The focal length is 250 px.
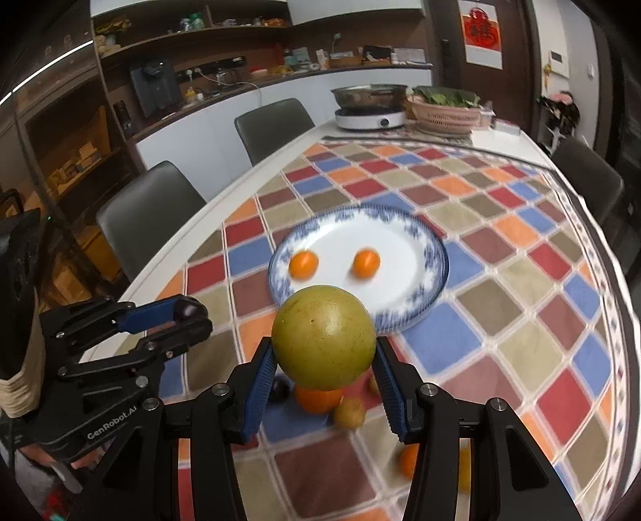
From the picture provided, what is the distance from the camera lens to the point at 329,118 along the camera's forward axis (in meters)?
1.722

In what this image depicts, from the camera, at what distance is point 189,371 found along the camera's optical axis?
0.234 m

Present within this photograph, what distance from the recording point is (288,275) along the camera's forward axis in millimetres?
294

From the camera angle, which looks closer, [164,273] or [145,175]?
[164,273]

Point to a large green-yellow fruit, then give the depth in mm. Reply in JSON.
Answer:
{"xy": [324, 336], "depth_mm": 96}

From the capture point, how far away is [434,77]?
123.4cm

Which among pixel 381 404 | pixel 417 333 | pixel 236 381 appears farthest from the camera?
pixel 417 333

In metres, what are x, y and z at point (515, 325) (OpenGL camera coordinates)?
(0.203, -0.052, -0.200)

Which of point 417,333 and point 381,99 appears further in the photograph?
point 381,99

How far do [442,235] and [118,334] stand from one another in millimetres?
515

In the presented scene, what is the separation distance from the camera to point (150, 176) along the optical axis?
2.162ft

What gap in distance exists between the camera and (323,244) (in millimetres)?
329

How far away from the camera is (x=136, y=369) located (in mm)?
87

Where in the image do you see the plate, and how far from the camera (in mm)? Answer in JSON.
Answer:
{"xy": [433, 280], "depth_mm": 246}

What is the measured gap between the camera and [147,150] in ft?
2.239

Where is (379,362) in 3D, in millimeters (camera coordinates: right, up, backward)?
(25, -38, -103)

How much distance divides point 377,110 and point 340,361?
0.785 meters

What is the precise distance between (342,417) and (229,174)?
1.215m

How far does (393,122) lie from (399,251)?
0.569m
